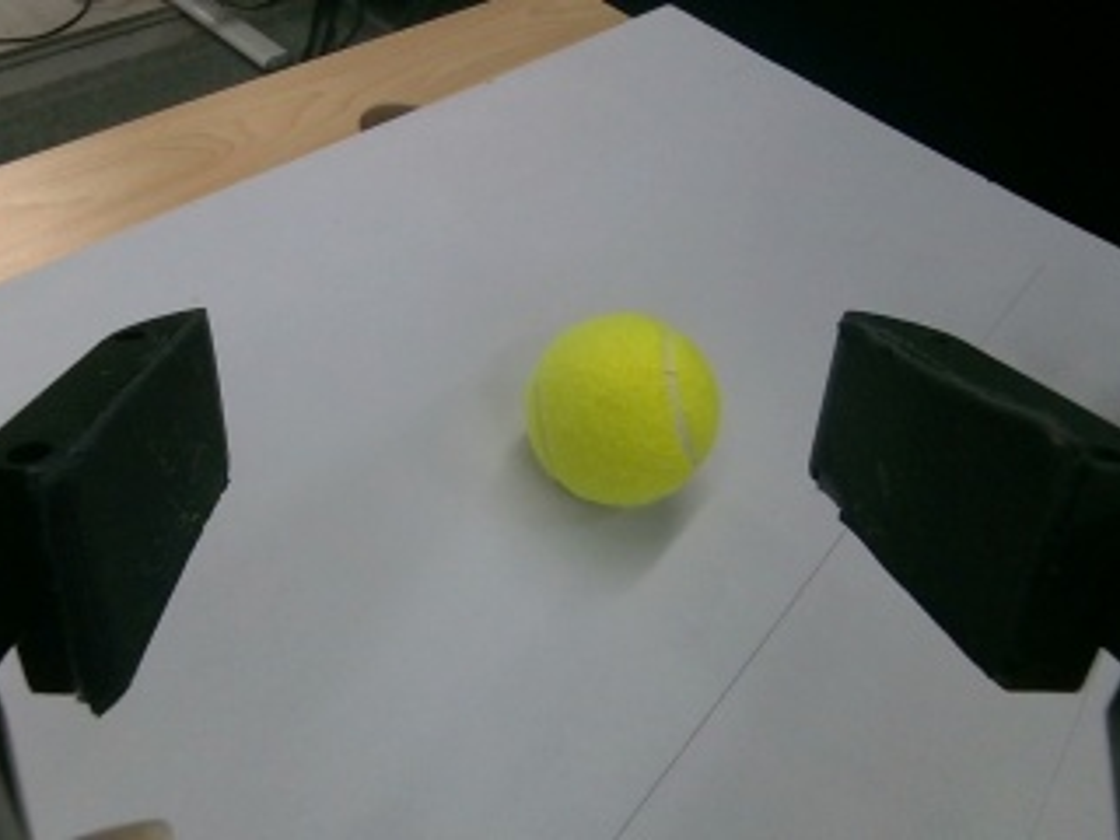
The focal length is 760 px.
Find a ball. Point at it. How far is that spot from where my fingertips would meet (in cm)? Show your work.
Where the fingertips would meet: at (505, 387), depth ≈ 10.8 cm
Ball: at (624, 411), depth ≈ 23.7 cm
Ahead = object depth - fingertip depth = 23.7 - 10.8 = 12.9 cm
Right of the fingertips ≈ 4.3 cm
Down from the fingertips ≈ 0.2 cm
Distance = √(ahead² + right² + down²) = √(12.9² + 4.3² + 0.2²) = 13.6 cm
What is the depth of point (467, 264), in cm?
35.1
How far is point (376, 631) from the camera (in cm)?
23.9
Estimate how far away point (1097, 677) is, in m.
0.269
